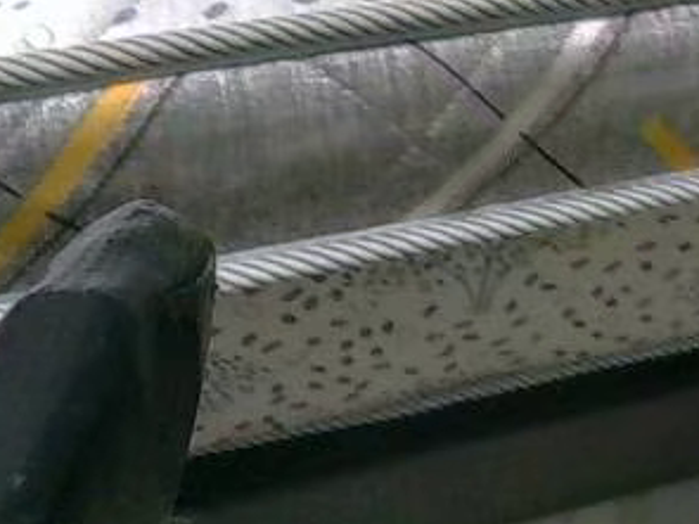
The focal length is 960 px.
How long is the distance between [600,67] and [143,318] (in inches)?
10.16

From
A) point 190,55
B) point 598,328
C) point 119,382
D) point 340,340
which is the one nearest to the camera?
point 119,382

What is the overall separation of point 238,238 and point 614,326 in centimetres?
18.7

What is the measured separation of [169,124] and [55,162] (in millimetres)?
33

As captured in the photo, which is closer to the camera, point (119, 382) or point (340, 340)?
point (119, 382)

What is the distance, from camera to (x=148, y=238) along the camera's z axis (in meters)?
0.09

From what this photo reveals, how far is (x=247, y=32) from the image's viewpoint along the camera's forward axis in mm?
283

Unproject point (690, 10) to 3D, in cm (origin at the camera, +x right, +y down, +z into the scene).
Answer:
(11.3, -8.3, 31.1)

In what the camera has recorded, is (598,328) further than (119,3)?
Yes

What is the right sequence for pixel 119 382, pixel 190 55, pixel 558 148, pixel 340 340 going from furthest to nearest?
pixel 340 340 > pixel 558 148 > pixel 190 55 > pixel 119 382

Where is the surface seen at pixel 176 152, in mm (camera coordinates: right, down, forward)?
(-50, -32, 281)

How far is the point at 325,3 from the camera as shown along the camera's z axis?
295 millimetres

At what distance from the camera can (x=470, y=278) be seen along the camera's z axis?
1.146ft

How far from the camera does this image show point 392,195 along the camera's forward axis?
12.20 inches

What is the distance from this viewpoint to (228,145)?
28.5cm

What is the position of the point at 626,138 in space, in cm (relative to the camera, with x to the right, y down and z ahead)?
(9.4, -4.2, 32.1)

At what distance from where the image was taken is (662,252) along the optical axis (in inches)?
14.57

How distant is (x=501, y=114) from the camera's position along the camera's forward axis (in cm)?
30.4

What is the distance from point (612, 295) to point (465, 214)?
9.8 cm

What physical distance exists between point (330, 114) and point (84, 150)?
2.84 inches

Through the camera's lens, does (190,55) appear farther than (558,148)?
No

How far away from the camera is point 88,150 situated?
0.27 metres

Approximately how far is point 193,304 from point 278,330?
252 mm
